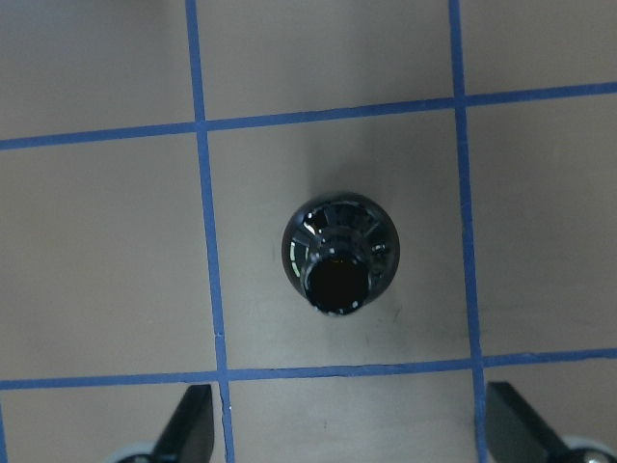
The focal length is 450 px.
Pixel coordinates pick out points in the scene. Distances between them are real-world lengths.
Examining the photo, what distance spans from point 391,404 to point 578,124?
1.016ft

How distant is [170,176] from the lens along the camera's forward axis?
1.403 feet

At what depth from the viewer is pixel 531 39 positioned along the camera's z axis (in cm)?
39.8

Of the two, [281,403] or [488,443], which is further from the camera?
[281,403]

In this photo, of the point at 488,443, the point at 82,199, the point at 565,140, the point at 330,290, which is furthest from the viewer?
the point at 82,199

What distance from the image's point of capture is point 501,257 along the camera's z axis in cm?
41.1

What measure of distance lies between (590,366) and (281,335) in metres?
0.289

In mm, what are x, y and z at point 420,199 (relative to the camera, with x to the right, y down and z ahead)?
(100, -29, 413)

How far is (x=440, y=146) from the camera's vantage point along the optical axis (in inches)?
16.11

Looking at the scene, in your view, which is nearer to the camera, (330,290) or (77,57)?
(330,290)

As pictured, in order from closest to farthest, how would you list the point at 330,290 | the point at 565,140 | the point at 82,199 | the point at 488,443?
the point at 488,443 → the point at 330,290 → the point at 565,140 → the point at 82,199

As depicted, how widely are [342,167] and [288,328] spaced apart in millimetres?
162

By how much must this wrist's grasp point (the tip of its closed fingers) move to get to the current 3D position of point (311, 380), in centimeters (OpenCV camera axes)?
(-1.3, 8.6, 26.9)

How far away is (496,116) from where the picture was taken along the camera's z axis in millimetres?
404

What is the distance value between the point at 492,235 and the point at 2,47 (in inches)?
19.75

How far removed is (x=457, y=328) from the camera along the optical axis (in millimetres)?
418

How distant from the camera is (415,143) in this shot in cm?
41.0

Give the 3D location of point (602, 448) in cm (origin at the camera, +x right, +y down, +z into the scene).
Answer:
(27.2, 20.4, 41.6)

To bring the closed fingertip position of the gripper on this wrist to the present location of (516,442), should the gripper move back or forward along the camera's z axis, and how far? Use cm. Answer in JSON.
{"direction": "back", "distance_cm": 3.7}

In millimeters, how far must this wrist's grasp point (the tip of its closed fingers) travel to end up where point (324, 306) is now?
33

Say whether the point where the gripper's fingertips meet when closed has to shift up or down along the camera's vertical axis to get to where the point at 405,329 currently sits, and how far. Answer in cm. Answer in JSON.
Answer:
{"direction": "down", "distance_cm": 3.5}

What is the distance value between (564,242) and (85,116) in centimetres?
46.6

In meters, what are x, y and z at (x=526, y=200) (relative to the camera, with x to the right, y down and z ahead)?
(0.195, -0.028, 0.407)

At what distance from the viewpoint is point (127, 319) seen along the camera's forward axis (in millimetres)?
439

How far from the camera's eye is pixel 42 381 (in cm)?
44.9

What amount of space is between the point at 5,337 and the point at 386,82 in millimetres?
451

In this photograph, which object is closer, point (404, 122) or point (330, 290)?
point (330, 290)
